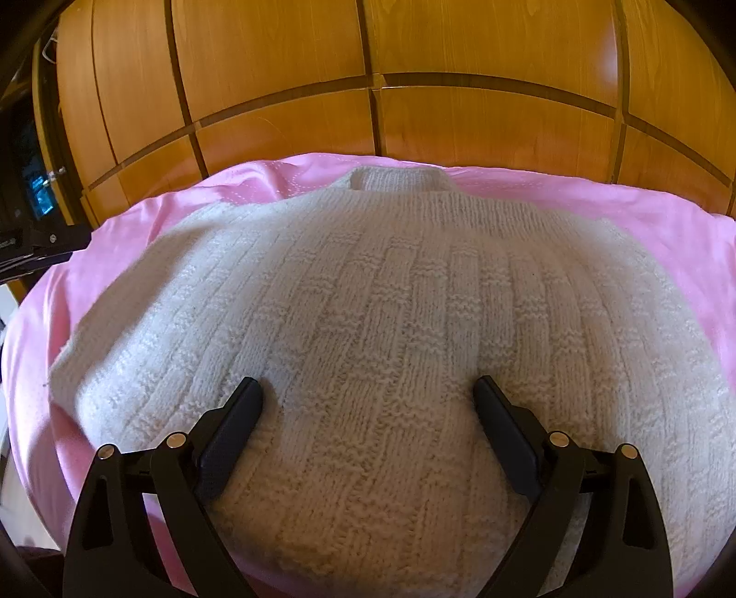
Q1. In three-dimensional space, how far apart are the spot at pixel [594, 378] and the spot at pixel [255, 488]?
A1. 14.3 centimeters

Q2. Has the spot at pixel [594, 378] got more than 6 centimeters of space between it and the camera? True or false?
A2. True

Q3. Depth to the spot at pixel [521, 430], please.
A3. 7.3 centimeters

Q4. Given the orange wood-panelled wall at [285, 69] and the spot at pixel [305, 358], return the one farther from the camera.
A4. The orange wood-panelled wall at [285, 69]

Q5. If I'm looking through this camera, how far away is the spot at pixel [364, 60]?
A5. 29.7 centimeters

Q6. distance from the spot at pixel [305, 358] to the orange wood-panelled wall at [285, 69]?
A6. 45.9 centimeters

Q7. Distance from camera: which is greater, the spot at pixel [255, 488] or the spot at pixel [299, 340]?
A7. The spot at pixel [299, 340]

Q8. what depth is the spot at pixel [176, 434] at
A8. 6.7 centimeters

